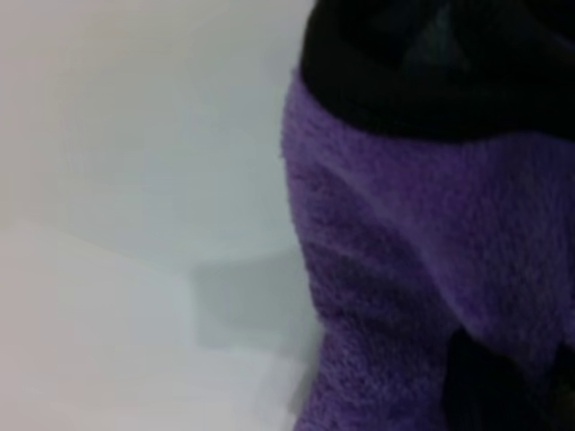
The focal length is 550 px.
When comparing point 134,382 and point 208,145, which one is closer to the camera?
point 208,145

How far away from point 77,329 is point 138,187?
4.2cm

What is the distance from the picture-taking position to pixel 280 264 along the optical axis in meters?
0.122

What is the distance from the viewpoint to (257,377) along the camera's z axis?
0.135m

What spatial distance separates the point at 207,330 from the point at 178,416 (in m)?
0.028

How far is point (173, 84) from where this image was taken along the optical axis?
0.354 ft

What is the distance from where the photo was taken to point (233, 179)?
115mm

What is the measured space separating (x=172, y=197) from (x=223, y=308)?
2.9cm

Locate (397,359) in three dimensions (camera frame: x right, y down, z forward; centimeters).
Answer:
(2.5, 3.0, 11.9)

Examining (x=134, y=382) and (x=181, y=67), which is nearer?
(x=181, y=67)

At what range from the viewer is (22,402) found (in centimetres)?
14.4

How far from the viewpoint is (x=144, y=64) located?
0.107m

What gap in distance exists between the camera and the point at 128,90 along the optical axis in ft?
0.357

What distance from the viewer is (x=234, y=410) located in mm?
140

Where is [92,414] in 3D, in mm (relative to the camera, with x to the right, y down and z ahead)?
(-49, 51, 144)

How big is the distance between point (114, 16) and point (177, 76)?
0.61 inches

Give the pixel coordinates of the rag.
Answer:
(404,270)
